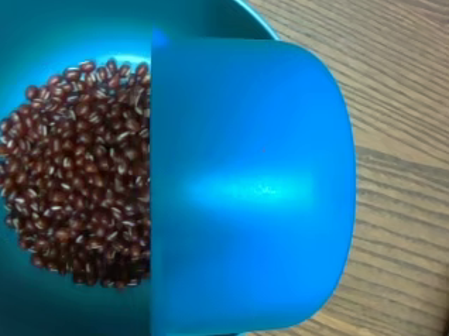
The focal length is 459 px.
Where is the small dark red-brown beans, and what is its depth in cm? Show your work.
Position in the image: (77, 170)
Edge pixels: (72, 68), (72, 279)
Size in pixels = 279 - 68 = 211 px
Physical size: about 10.5 cm
Distance from the camera = focal length * physical size / size in pixels = 459 * 10.5 / 211 = 22.8 cm
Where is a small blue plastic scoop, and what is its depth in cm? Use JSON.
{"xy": [253, 184], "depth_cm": 9.1}
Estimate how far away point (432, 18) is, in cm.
28.1
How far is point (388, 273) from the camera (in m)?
0.302
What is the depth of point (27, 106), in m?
0.224
